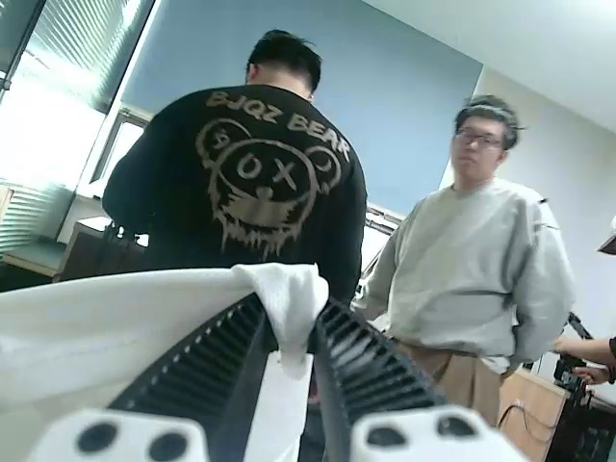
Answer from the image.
Is the point at 461,340 or is the point at 90,186 the farther one from the camera? Answer in a sentence.

The point at 90,186, it's more distant.

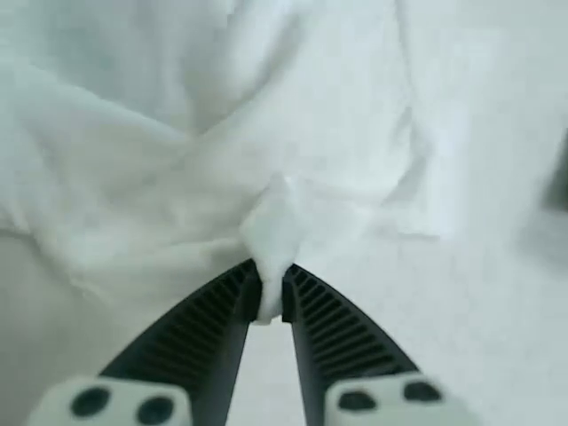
Is the point at 327,216 or is the point at 304,352 the farther one from the camera? Answer in a sentence.

The point at 327,216, it's more distant.

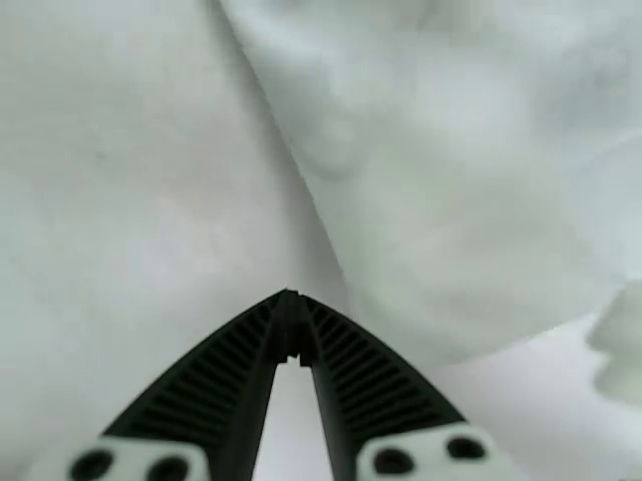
Is the point at 529,262 or is the point at 306,408 the farther one from the camera? Answer in a sentence.

The point at 306,408, it's more distant.

